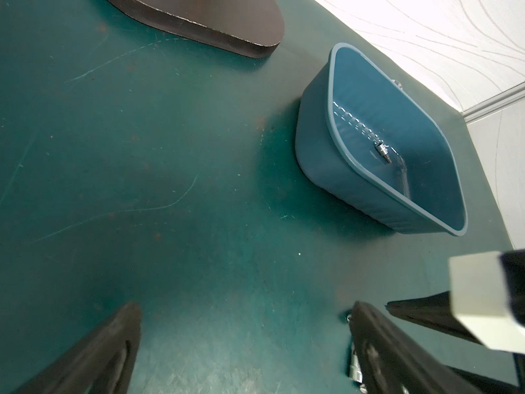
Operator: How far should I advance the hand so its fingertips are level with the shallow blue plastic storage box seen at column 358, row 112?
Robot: 10.4 inches.
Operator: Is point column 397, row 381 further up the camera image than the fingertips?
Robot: No.
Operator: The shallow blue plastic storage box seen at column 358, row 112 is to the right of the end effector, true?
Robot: Yes.
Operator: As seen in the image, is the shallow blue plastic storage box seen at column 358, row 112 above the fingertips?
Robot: Yes.
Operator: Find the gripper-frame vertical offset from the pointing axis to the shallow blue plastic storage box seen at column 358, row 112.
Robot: Up: 1.6 inches.
